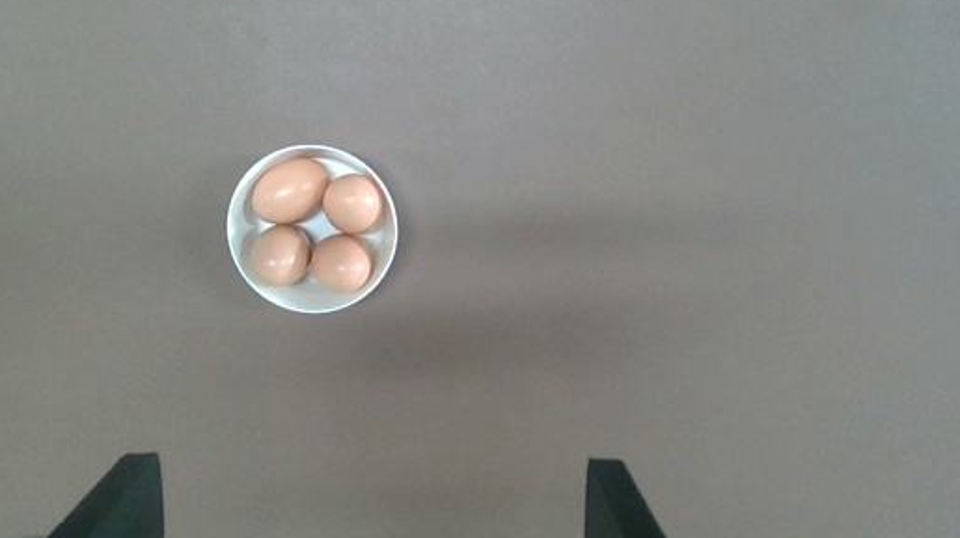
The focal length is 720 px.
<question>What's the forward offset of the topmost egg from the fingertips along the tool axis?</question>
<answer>about 347 mm</answer>
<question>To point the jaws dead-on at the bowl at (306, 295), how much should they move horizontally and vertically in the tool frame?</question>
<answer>74 mm to the left, 40 mm down</answer>
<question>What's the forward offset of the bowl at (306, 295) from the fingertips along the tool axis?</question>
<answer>about 351 mm</answer>
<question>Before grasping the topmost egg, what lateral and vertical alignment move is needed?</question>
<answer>86 mm to the left, 32 mm up</answer>
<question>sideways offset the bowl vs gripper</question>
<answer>74 mm to the left</answer>
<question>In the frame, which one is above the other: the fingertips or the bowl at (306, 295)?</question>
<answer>the bowl at (306, 295)</answer>
